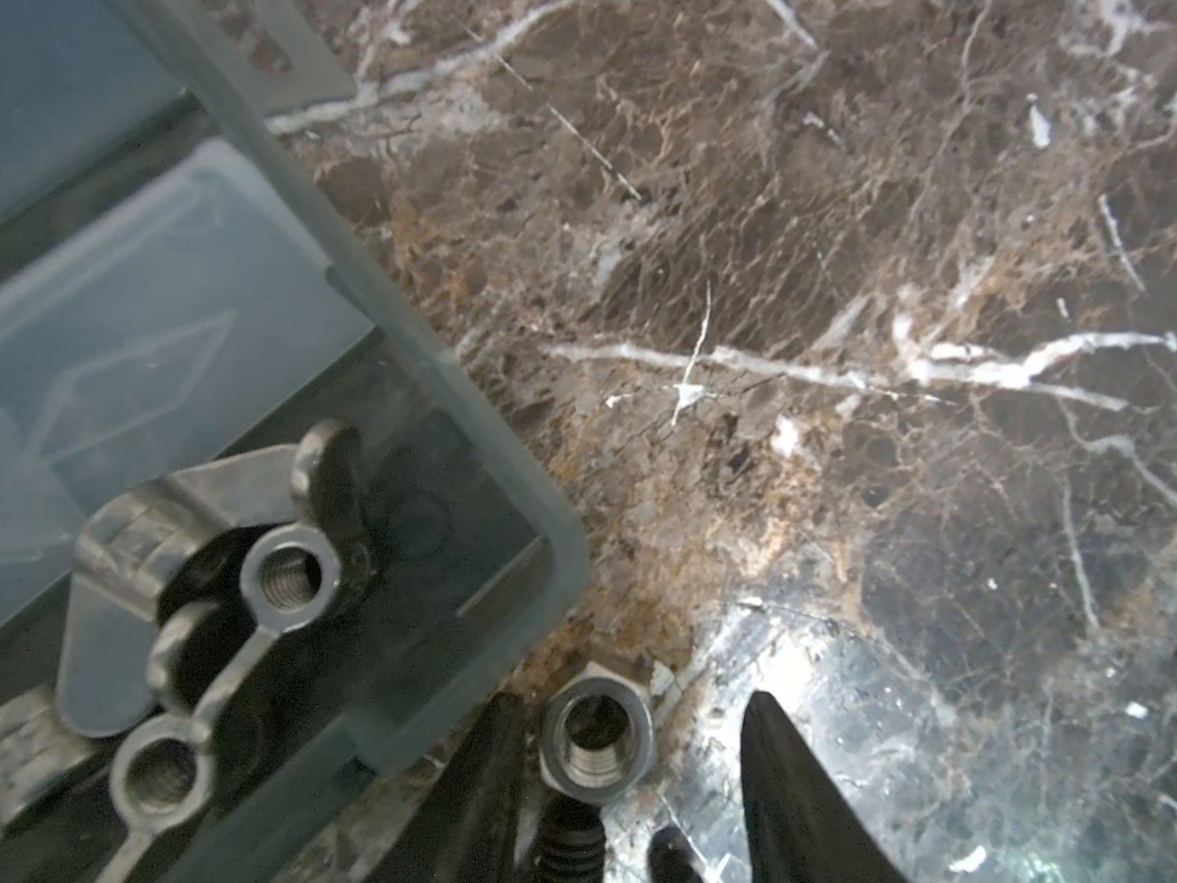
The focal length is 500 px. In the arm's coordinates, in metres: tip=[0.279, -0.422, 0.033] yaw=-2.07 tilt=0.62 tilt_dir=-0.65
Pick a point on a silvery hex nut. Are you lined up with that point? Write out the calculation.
Silvery hex nut: at (594, 738)
Where the gripper would land if lowered straight down: (624, 705)
Gap right in the image ≈ -0.006 m
Gap up in the image ≈ -0.009 m
Image right, in the arm's axes = (cos(yaw), sin(yaw)) = (cos(-2.07), sin(-2.07)) = (-0.479, -0.878)
Image up, in the arm's axes = (-sin(yaw), cos(yaw)) = (0.878, -0.479)
Move = gap right · image right + gap up · image up = -0.006 · (-0.479, -0.878) + (-0.009) · (0.878, -0.479) = (-0.005, 0.010) m
Goal = tip + move = (0.279, -0.422) + (-0.005, 0.010) = (0.274, -0.412) m
Distance to move = √((-0.005)² + 0.010²) = 0.011 m
Lined up (within 0.02 m)? 0.011 < 0.02, so yes
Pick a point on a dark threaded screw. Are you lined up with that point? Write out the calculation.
Dark threaded screw: at (569, 836)
Where the gripper would land if lowered straight down: (624, 705)
Gap right in the image ≈ -0.012 m
Gap up in the image ≈ -0.022 m
Image right, in the arm's axes = (cos(yaw), sin(yaw)) = (cos(-2.07), sin(-2.07)) = (-0.479, -0.878)
Image up, in the arm's axes = (-sin(yaw), cos(yaw)) = (0.878, -0.479)
Move = gap right · image right + gap up · image up = -0.012 · (-0.479, -0.878) + (-0.022) · (0.878, -0.479) = (-0.014, 0.021) m
Goal = tip + move = (0.279, -0.422) + (-0.014, 0.021) = (0.265, -0.401) m
Distance to move = √((-0.014)² + 0.021²) = 0.025 m
Lined up (within 0.02 m)? 0.025 ≥ 0.02, so no
